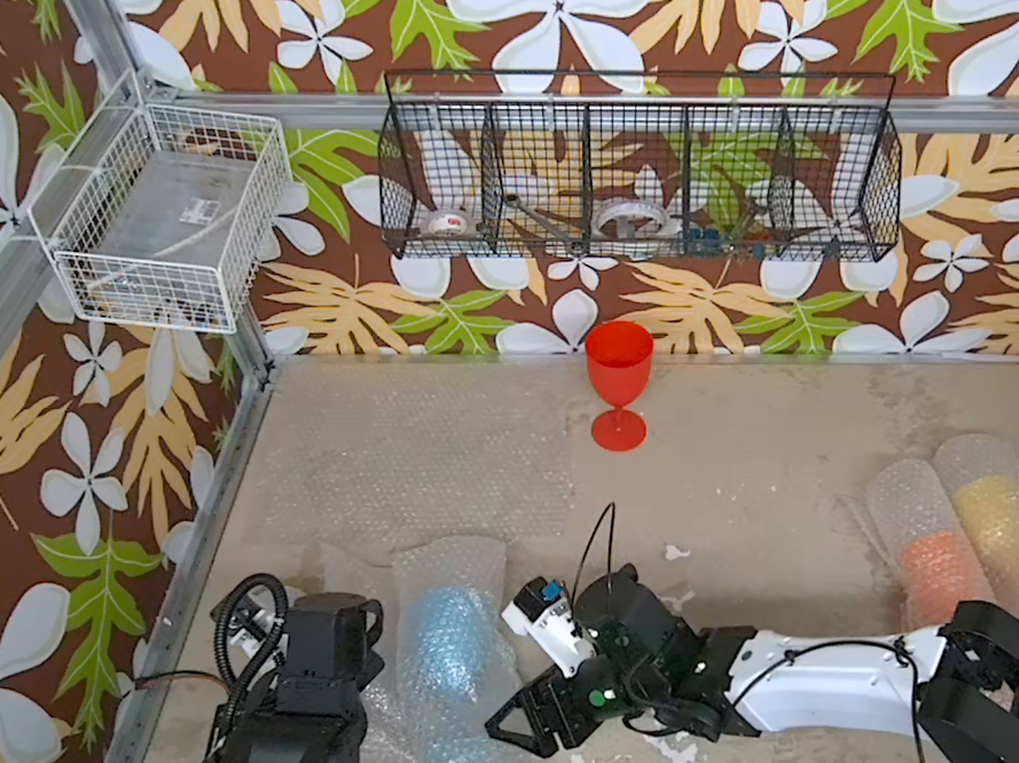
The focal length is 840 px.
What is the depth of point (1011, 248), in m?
1.12
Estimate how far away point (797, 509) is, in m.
1.07
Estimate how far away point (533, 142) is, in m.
0.96
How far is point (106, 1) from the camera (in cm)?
85.3
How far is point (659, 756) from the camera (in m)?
0.87
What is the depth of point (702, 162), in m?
0.98
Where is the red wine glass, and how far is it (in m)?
(619, 352), 1.015 m
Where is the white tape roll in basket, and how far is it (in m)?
(618, 219), 0.979 m
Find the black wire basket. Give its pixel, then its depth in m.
(516, 163), 0.995 m
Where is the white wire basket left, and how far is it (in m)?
(155, 215), 0.874 m
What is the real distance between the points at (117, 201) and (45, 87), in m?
0.12
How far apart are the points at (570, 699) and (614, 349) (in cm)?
43.5
